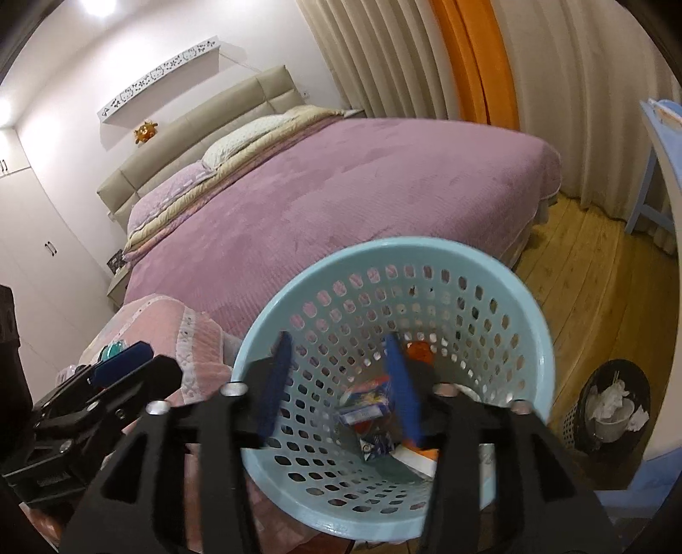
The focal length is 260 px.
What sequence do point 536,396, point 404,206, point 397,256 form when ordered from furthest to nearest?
point 404,206 → point 397,256 → point 536,396

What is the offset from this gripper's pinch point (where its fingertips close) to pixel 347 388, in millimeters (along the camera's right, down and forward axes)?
(7, 114, 207)

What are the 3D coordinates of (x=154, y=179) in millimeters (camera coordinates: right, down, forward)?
(-1420, -742, 1511)

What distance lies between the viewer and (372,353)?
1.152ft

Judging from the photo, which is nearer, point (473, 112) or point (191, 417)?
point (191, 417)

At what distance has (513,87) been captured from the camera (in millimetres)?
892

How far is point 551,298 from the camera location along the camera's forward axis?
2.540ft

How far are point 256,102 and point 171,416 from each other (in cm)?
228.1

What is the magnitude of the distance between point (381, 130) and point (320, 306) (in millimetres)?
1104

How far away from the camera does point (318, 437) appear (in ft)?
0.878

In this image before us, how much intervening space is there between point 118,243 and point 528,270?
9.266 feet

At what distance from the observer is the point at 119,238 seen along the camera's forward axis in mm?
1641

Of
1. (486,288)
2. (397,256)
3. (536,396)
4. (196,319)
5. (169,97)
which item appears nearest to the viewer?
(536,396)

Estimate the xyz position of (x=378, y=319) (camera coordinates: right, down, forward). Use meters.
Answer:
(0.047, 0.054, 0.334)

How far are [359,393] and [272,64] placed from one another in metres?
2.525

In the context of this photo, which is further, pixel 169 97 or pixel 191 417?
pixel 169 97

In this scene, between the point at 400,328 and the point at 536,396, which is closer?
the point at 536,396

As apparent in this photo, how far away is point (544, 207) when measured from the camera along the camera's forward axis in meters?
0.784

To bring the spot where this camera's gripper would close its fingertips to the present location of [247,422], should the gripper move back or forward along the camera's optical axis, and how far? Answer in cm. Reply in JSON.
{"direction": "back", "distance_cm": 6.5}

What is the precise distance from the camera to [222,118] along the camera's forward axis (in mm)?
1615

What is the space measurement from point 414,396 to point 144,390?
11.7 centimetres

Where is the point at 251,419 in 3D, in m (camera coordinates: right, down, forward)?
(-0.026, 0.041, 0.065)

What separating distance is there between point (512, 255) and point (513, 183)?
0.278 metres

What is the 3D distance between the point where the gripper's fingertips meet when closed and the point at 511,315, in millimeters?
147

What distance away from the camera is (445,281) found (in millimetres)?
259

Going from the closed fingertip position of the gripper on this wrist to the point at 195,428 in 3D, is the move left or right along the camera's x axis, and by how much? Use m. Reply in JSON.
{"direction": "left", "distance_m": 0.045}

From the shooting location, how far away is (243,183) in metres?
1.286
